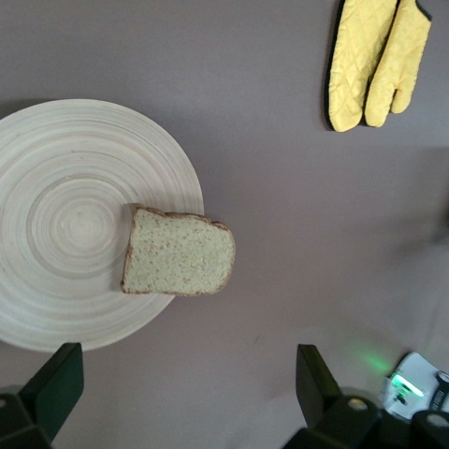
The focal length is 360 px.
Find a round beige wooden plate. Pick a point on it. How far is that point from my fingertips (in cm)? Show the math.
Where the fingertips would meet: pixel (189, 365), depth ≈ 16.4 cm
Round beige wooden plate: pixel (32, 217), depth ≈ 41.1 cm
Forward = object depth − fingertip depth = 41.1 − 16.4 = 24.7 cm
Right of the fingertips ≈ -19.5 cm
Down from the fingertips ≈ -7.5 cm
Straight-line distance = √(forward² + right² + down²) = √(24.7² + (-19.5)² + (-7.5)²) = 32.4 cm
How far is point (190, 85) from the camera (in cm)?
47.8
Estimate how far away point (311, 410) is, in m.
0.128
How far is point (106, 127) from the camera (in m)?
0.406
